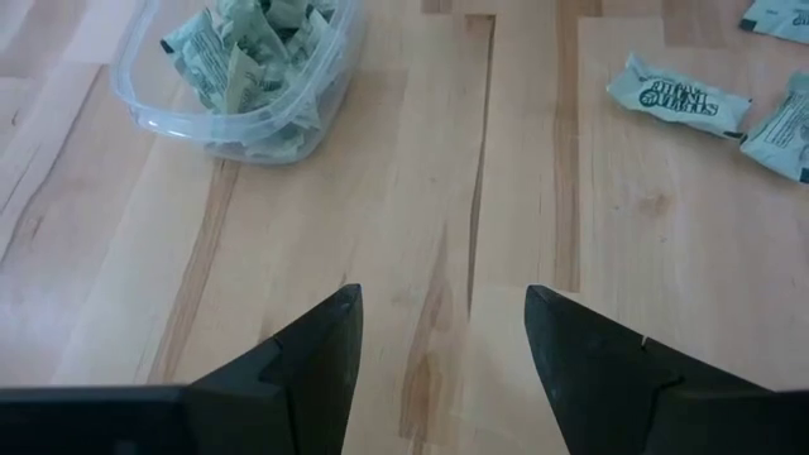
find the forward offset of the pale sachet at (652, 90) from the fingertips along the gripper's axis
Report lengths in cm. 10.7
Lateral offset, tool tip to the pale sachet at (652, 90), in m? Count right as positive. 0.105
